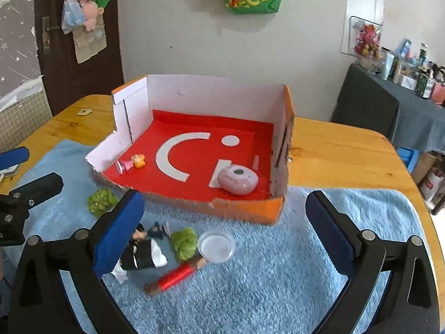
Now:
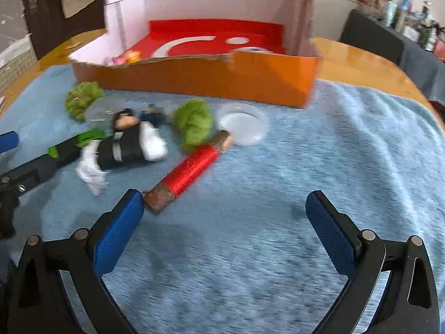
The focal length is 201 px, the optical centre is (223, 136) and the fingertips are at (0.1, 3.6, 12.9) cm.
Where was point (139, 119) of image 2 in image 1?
[148, 234]
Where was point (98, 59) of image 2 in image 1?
[109, 154]
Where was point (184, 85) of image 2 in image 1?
[179, 206]
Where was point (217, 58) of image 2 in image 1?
[201, 204]
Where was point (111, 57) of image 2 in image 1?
[121, 151]
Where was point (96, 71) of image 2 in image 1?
[110, 182]
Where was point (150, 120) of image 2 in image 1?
[155, 236]
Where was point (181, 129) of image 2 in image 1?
[176, 249]
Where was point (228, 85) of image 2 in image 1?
[211, 212]
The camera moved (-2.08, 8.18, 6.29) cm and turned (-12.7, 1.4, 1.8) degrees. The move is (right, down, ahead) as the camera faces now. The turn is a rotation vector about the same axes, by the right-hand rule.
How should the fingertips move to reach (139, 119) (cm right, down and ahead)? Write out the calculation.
In image 1: (148, 234)
Lens distortion: too large to triangulate
Depth ≈ 15.4 cm
Right of the camera ≈ -6.9 cm
Down from the camera ≈ -1.4 cm
Offset = (right, down, depth) − fingertips = (-6.9, -1.4, 15.4) − (0.1, 3.6, 12.9) = (-7.0, -5.0, 2.5) cm
Is that point where the fingertips would close? no
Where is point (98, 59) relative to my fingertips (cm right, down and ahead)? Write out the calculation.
In image 1: (109, 154)
Lens distortion: too large to triangulate
Depth ≈ 22.7 cm
Right of the camera ≈ -17.7 cm
Down from the camera ≈ -10.8 cm
Offset = (right, down, depth) − fingertips = (-17.7, -10.8, 22.7) − (0.1, 3.6, 12.9) = (-17.8, -14.4, 9.8) cm
Is that point where the fingertips would close? no
